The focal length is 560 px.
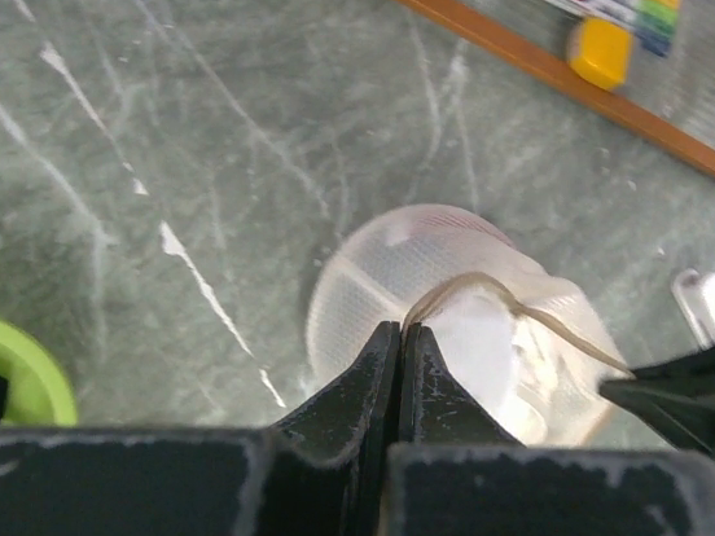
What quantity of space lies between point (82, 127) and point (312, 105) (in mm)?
136

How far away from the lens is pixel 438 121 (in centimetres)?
40.5

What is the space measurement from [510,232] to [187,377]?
0.254 metres

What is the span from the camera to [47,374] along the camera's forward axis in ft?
0.910

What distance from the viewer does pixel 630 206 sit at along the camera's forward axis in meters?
0.457

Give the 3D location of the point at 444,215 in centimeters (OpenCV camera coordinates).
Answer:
(5.9, -3.5, 36.8)

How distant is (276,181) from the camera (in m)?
0.378

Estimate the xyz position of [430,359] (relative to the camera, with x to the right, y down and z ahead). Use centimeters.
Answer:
(1.5, 1.8, 11.0)

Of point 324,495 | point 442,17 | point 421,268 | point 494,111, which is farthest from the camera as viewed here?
point 494,111

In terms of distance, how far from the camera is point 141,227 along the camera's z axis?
0.359m

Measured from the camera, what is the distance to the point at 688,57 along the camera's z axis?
0.458m

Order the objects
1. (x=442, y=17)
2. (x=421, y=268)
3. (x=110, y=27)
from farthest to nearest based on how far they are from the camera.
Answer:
(x=442, y=17) > (x=110, y=27) > (x=421, y=268)

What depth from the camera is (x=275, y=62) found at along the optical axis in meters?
0.371

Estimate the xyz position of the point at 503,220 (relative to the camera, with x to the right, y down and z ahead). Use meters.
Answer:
(0.114, -0.037, 0.425)

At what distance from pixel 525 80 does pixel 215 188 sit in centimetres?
24.4

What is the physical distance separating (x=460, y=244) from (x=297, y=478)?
292 mm

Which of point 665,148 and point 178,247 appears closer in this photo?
point 178,247

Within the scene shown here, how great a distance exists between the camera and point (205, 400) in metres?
0.377

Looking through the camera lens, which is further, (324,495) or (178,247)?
(178,247)

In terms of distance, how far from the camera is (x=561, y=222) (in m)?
0.439

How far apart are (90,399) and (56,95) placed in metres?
0.179

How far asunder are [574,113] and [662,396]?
0.782 ft

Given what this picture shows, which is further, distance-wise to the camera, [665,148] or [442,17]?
[665,148]
